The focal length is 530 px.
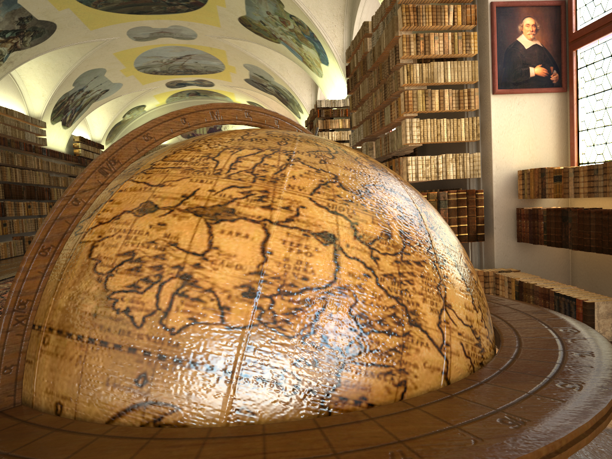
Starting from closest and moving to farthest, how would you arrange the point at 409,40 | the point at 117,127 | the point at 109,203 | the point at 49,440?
1. the point at 49,440
2. the point at 109,203
3. the point at 409,40
4. the point at 117,127

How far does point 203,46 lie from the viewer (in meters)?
20.3

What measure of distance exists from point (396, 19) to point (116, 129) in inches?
1035

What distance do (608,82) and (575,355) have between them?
5448 mm

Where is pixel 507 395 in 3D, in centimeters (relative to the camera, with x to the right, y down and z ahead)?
(26, 20, 67)

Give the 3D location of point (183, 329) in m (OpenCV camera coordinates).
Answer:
(-0.15, 0.11, 0.66)

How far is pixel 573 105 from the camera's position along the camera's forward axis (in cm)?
577

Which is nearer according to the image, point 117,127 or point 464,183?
point 464,183

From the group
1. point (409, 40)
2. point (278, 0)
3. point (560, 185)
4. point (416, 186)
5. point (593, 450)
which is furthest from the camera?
point (278, 0)

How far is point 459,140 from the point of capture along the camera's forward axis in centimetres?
590

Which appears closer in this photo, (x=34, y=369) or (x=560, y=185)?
(x=34, y=369)

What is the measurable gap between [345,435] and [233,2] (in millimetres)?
16227

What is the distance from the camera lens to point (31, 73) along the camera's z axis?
1937 cm

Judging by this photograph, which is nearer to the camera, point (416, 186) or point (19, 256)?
point (416, 186)

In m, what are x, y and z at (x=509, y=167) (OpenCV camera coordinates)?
(2.30, -0.82, 5.98)

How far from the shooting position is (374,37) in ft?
24.4

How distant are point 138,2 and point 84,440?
17.7 m

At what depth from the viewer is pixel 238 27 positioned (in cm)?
1719

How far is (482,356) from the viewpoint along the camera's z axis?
2.71 feet

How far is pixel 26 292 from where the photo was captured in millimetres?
735

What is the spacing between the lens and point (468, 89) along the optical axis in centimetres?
588

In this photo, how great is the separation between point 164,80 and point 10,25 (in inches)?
435

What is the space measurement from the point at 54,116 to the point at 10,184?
17.9 feet
